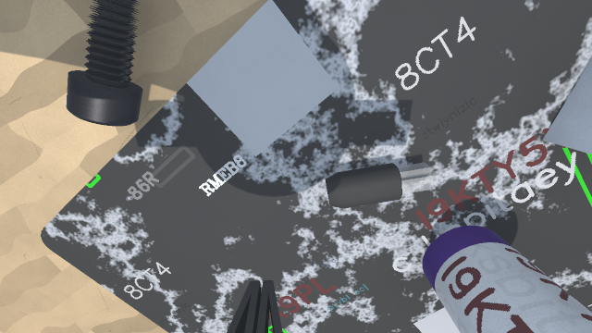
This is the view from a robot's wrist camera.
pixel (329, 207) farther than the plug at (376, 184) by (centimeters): 2
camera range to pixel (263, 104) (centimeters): 12
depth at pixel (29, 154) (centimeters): 13
